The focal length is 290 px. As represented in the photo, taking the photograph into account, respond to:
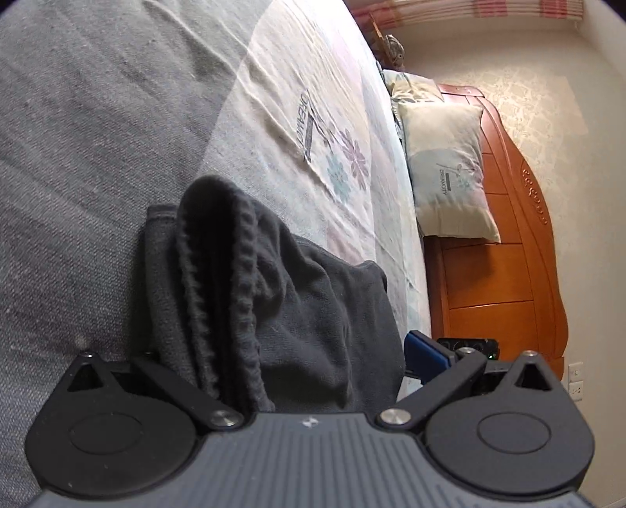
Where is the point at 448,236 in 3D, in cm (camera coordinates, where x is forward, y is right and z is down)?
(106.1, 55.5, -10.7)

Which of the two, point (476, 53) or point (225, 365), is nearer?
point (225, 365)

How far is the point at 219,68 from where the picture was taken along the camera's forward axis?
0.534 feet

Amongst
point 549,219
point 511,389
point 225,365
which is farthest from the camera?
point 549,219

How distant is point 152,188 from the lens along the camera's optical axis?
4.66 inches

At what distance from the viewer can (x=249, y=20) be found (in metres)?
0.206

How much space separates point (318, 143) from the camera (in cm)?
31.7

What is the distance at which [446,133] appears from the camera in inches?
40.67

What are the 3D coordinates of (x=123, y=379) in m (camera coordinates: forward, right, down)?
(0.079, -0.064, 0.040)

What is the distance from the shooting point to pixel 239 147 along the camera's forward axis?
7.04 inches

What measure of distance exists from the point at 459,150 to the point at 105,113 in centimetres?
122.6

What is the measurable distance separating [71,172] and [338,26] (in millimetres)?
767

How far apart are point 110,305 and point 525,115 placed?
2.105 m

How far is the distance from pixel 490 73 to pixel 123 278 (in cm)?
242.4

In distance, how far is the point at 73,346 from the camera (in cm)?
7.8

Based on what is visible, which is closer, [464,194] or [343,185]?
[343,185]

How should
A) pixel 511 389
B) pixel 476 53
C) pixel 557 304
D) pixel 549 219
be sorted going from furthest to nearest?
pixel 476 53 → pixel 549 219 → pixel 557 304 → pixel 511 389

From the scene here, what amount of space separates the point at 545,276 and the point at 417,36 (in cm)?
216.6

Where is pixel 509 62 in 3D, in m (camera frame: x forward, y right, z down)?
(1.422, 1.542, -1.545)

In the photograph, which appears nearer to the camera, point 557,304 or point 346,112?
point 346,112

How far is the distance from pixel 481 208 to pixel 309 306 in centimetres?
106.2

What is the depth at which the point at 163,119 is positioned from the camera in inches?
4.85

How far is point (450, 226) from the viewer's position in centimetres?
102.4
